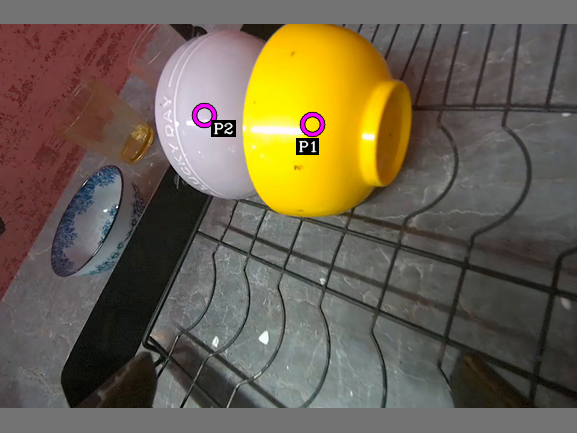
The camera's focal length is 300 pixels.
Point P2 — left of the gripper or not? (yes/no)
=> Yes.
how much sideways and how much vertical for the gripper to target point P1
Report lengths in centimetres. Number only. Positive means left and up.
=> -0.8, 5.3
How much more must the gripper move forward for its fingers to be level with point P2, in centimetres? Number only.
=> 12.0
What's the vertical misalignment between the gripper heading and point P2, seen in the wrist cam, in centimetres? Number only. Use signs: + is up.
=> 4.8
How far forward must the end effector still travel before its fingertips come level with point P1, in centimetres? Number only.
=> 7.8
